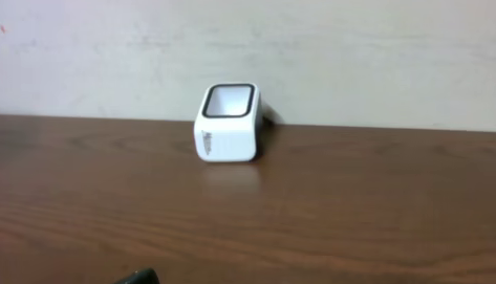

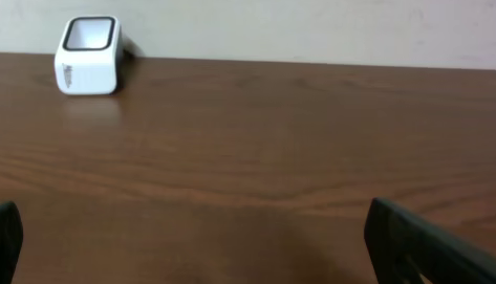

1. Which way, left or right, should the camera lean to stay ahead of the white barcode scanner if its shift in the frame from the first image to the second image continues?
Left.
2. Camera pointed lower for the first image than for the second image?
No.
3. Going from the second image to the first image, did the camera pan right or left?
Left.
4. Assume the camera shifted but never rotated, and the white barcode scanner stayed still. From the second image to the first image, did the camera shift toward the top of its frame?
Yes.
